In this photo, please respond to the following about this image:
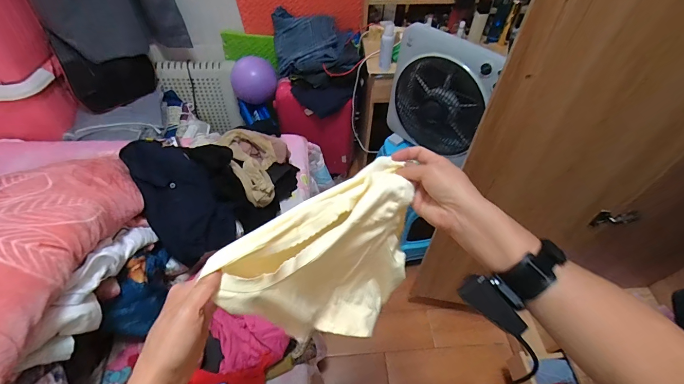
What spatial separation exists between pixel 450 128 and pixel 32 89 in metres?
1.57

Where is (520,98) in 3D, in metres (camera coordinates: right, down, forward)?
(0.331, -0.174, 0.630)

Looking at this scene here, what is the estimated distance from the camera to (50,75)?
4.353 feet

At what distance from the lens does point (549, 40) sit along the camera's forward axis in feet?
1.76

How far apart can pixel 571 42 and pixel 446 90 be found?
53.0 cm

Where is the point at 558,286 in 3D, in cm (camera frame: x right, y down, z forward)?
(21.0, 9.2, 33.0)

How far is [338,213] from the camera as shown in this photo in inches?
15.62

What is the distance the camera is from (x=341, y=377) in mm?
1284

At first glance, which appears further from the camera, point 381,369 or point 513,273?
point 381,369

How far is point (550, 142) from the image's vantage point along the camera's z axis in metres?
0.73

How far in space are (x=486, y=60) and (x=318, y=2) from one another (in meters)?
0.92

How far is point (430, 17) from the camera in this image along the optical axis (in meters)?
1.46

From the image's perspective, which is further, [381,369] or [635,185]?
[381,369]

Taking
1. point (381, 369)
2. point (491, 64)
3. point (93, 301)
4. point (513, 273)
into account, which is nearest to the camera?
point (513, 273)

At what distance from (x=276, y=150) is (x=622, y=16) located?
91.5 cm

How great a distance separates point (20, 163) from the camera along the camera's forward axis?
1.17m

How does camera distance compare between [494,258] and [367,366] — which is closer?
[494,258]

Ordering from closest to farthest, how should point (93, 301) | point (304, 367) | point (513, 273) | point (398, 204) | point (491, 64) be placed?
point (513, 273), point (398, 204), point (93, 301), point (304, 367), point (491, 64)

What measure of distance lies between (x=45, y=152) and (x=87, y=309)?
1095 mm

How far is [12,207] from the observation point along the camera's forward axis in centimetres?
48.8

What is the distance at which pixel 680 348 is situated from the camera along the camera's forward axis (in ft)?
0.91

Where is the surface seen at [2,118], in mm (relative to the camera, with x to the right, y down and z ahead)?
(-1371, -296, 1369)

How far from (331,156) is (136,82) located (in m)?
0.92
